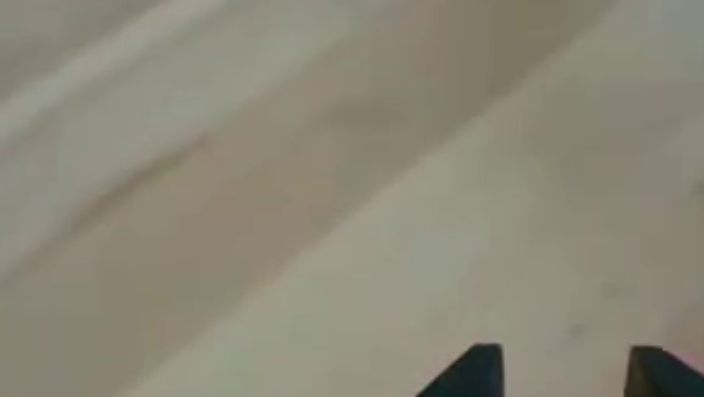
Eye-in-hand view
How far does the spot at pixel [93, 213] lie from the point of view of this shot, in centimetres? I'd estimate 25.1 cm.
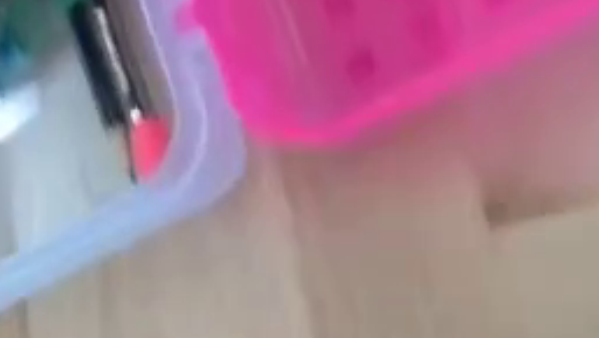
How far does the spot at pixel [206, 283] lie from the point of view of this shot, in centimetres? I'd estimate 20.1 cm.
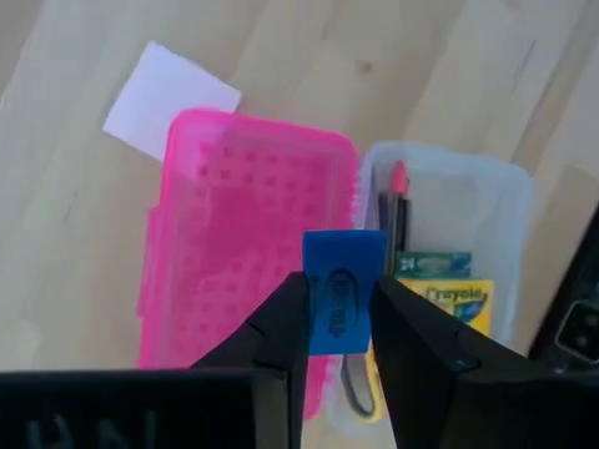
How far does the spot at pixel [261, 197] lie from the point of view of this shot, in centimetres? I'd estimate 31.4 cm.
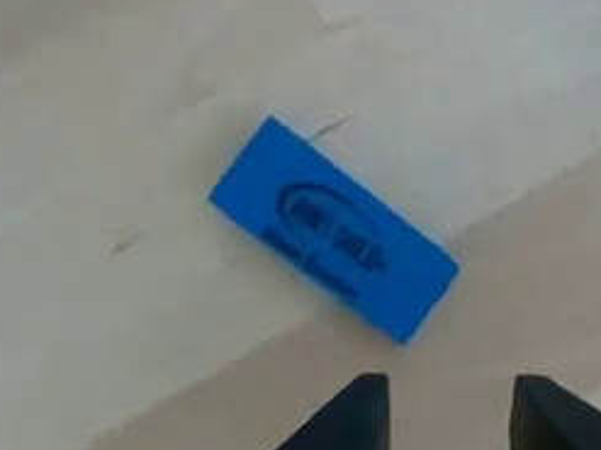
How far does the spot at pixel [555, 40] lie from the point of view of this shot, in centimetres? I'd estimate 16.5 cm.
